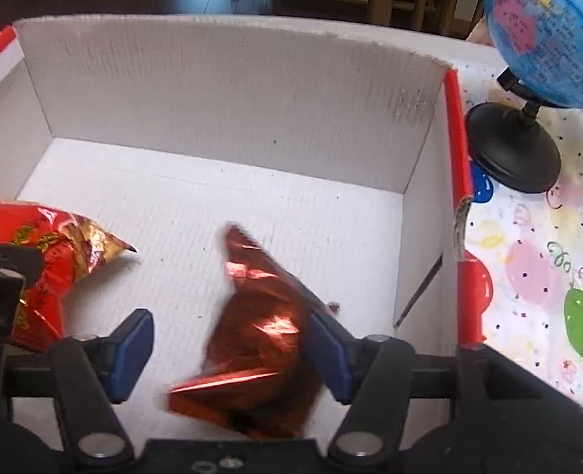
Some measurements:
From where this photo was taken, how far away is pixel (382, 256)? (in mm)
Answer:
about 267 millimeters
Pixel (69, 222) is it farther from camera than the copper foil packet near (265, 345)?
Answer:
yes
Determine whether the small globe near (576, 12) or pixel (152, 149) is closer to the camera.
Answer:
the small globe near (576, 12)
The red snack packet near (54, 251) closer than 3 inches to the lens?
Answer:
no
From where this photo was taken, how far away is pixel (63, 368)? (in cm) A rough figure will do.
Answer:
about 8 centimeters
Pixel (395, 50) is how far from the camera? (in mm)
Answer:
about 210 millimeters
